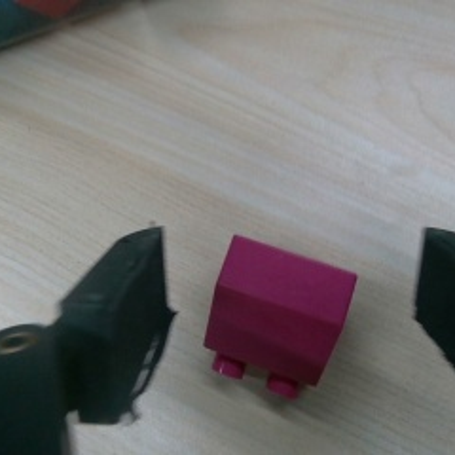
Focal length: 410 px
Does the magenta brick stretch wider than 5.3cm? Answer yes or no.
no
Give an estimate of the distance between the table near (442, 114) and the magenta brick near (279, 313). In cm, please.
My estimate is 9.6cm.
